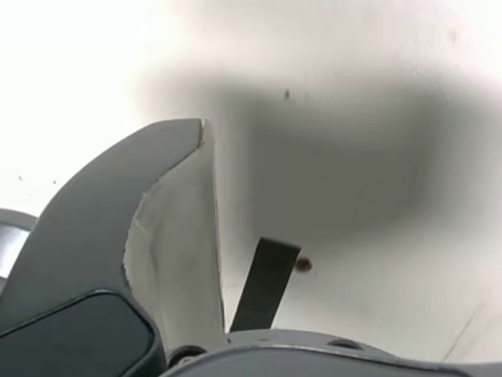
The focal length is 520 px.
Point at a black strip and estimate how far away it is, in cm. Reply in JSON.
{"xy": [274, 260], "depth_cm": 25.2}
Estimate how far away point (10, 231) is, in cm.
24.8
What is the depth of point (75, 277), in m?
0.078
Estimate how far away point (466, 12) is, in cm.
18.6
